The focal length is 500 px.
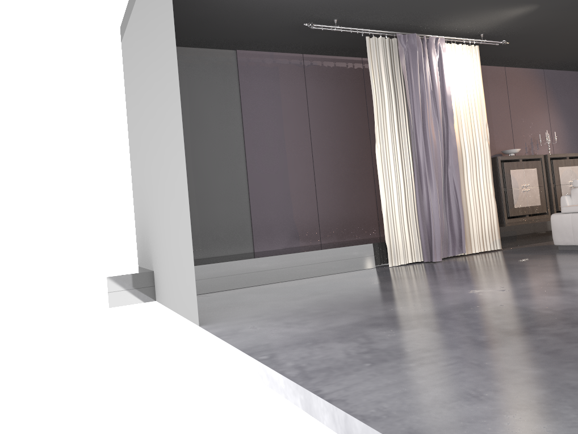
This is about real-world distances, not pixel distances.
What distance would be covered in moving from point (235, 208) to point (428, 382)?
187 inches

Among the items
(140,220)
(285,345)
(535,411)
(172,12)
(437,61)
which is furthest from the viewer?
(437,61)

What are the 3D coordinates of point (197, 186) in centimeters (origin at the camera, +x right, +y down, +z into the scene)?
(-116, -39, 634)

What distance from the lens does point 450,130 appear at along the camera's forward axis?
21.0 feet

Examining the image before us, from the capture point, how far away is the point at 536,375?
1.99 meters

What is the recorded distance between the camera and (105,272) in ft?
18.0

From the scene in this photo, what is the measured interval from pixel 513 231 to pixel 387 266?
88.7 inches

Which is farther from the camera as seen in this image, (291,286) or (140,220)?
(140,220)

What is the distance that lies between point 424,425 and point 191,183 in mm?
5069

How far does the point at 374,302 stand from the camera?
3872 millimetres

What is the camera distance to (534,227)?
740cm

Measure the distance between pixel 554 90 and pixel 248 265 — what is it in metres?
7.16

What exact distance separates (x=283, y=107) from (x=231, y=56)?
0.97 m

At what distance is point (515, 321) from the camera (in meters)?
2.88

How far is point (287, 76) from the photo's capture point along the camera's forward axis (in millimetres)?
6915

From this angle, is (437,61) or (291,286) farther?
(437,61)

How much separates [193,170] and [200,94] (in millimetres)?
996

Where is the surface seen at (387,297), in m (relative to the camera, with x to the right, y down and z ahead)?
(0.78, 0.64, 4.04)

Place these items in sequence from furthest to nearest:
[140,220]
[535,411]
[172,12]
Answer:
[140,220] → [172,12] → [535,411]

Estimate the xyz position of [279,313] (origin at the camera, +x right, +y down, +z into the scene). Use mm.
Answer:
(-70, 717, 3793)

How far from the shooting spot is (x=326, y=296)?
4.35 metres

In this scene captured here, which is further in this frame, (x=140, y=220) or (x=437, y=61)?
(x=437, y=61)

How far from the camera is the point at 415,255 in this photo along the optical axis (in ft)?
20.6
